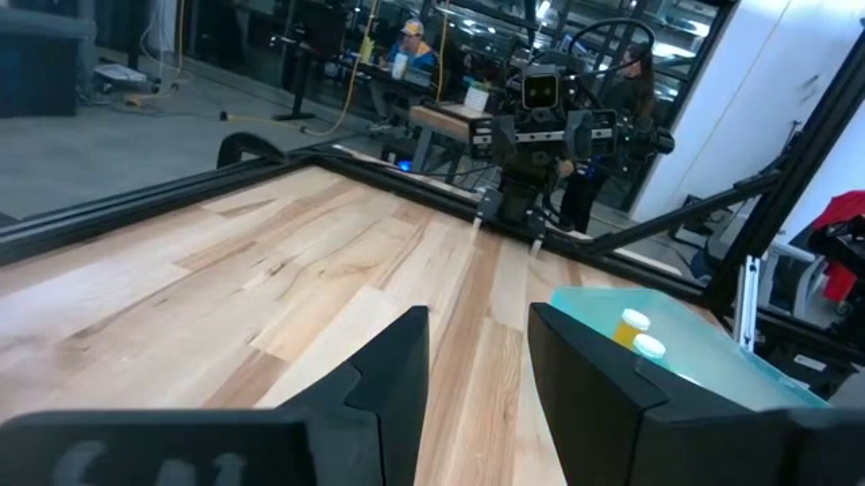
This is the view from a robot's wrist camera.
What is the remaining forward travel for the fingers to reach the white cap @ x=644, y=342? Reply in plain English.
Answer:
The white cap @ x=644, y=342 is 25.8 centimeters ahead.
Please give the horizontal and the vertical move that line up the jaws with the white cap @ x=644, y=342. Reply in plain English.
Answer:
It needs 18.4 centimeters right and 16.8 centimeters down.
